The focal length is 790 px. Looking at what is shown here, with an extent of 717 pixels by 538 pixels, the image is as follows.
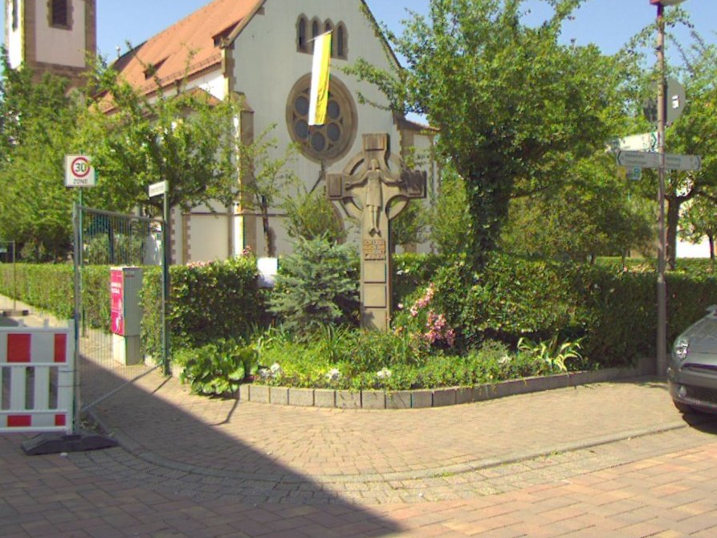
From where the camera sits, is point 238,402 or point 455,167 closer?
point 238,402

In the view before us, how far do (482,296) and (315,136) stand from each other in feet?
118

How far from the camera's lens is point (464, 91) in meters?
9.20

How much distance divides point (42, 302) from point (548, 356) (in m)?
13.7

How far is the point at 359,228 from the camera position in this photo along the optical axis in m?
10.4

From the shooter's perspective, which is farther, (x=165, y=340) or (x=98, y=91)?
(x=98, y=91)

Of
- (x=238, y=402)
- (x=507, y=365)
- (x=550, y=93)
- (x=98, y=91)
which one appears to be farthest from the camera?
(x=98, y=91)

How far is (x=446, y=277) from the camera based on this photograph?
10498 millimetres

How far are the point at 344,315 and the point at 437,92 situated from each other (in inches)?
123

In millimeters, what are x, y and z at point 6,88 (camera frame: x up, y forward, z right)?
(9199, 40771, -18745)

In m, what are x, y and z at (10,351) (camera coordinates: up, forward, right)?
(-0.70, 6.82, -3.10)

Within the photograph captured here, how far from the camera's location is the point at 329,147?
45328 mm

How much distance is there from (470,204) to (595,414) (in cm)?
342

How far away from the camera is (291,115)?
4382 centimetres

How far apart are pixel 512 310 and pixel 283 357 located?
2950mm

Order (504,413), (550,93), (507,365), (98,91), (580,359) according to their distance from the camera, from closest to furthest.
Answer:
(504,413)
(507,365)
(580,359)
(550,93)
(98,91)

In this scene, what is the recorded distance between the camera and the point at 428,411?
7962 mm

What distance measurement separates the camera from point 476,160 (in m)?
10.2

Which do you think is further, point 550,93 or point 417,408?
point 550,93

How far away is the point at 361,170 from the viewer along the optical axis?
10.3 metres

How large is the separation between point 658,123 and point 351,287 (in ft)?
17.8

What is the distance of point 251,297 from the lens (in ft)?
36.8

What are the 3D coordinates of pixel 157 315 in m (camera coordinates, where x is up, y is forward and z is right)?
(-0.61, 10.36, -2.69)
